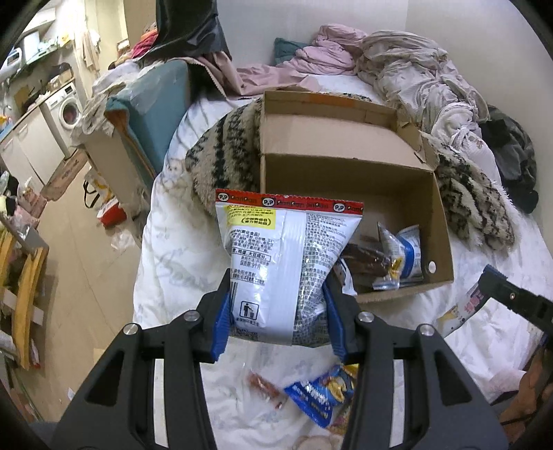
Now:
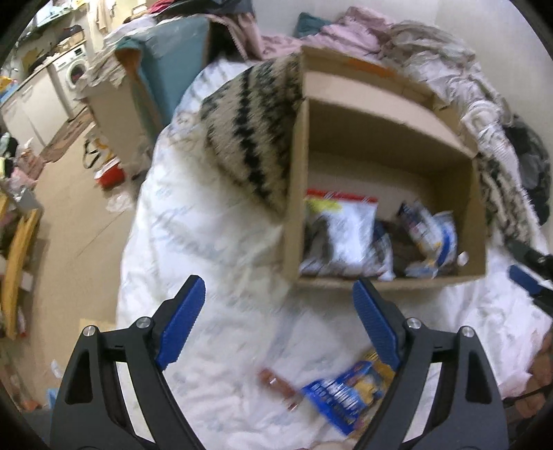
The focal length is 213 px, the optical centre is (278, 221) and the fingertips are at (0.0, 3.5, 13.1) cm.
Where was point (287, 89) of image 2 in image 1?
[254, 138]
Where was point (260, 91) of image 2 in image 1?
[232, 143]
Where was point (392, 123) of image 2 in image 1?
[343, 159]
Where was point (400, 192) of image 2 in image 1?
[364, 215]
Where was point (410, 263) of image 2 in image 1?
[375, 279]
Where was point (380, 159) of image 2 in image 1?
[342, 188]
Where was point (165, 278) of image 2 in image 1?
[169, 307]
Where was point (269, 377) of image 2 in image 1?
[257, 381]
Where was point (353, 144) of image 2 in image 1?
[313, 181]
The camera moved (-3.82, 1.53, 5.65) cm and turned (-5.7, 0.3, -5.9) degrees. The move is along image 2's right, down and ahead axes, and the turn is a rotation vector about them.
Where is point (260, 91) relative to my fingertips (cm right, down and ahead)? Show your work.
Match in image 1: (232, 143)
Lens distortion: too large to triangulate
Estimated depth: about 26.1 cm
Right of the camera: about -2.5 cm
Down from the camera: about -18.5 cm
From the fingertips = (right, down, depth) - fingertips = (-2.5, -18.5, 26.1) - (0.0, 3.5, 13.1) = (-2.5, -22.0, 13.0) cm
Between the fingers? no
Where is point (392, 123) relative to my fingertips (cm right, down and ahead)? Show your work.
Match in image 1: (343, 159)
Lens distortion: too large to triangulate
Estimated depth: about 20.3 cm
Right of the camera: about 13.3 cm
Down from the camera: about -11.5 cm
From the fingertips = (right, down, depth) - fingertips = (13.3, -11.5, 20.3) - (0.0, 3.5, 13.1) = (13.3, -15.0, 7.2) cm
Between the fingers? no
